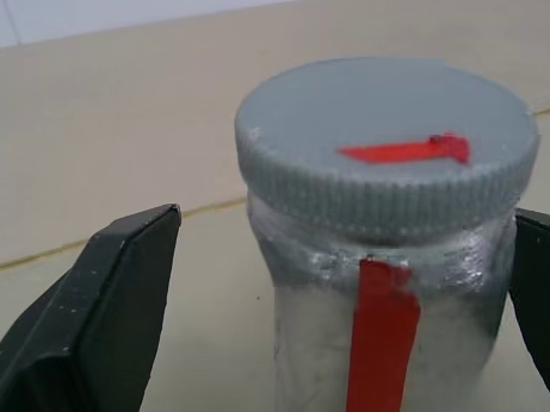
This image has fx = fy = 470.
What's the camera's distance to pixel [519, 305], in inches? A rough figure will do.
3 inches
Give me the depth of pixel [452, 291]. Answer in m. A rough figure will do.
0.07 metres
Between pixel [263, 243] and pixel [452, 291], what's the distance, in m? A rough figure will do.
0.03 metres
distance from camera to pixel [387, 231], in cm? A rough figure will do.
6 centimetres
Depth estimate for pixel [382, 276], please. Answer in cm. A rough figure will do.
7 centimetres
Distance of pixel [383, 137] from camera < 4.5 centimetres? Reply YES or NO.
NO
